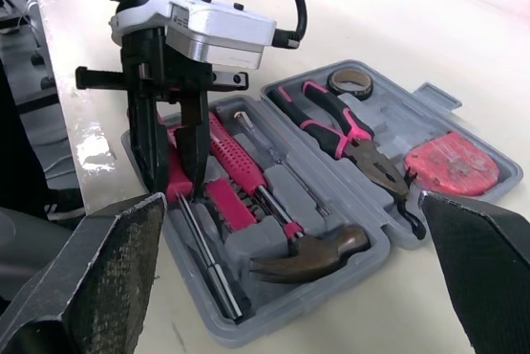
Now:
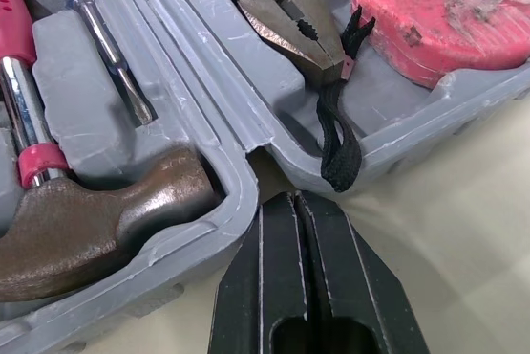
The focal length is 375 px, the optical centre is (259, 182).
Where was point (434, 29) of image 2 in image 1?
[444, 179]
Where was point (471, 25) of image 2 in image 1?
[459, 178]
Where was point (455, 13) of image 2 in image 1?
[452, 172]
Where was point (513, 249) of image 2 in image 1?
hidden
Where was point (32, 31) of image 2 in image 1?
[265, 174]
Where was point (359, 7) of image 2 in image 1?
[409, 167]
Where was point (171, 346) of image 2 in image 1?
[356, 305]
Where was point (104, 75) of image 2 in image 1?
[308, 194]
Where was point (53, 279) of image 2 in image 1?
[318, 271]
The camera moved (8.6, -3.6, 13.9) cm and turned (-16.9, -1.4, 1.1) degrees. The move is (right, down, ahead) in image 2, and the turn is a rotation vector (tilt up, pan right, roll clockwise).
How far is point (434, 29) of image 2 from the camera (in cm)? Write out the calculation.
Same point in image 1: (444, 179)
Lens distortion: small
Corrected for the turn = (444, 179) rotated by (16.9, 1.4, -1.1) degrees = (464, 60)
Disparity in y = 60 - 29 = 31 px
Pixels from centre = 60 - 182 = -122 px
Depth = (focal length · move down - pixels from centre · move ahead) / disparity = (375 · (-3.6) - (-122) · 13.9) / 31 = (-1350 - (-1695.8)) / 31 = 345.8 / 31 = 11.2 cm
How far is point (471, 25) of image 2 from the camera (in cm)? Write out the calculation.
Same point in image 1: (459, 178)
Lens distortion: small
Corrected for the turn = (459, 178) rotated by (16.9, 1.4, -1.1) degrees = (480, 58)
Disparity in y = 58 - 25 = 33 px
Pixels from centre = 58 - 182 = -124 px
Depth = (focal length · move down - pixels from centre · move ahead) / disparity = (375 · (-3.6) - (-124) · 13.9) / 33 = (-1350 - (-1723.6)) / 33 = 373.6 / 33 = 11.3 cm
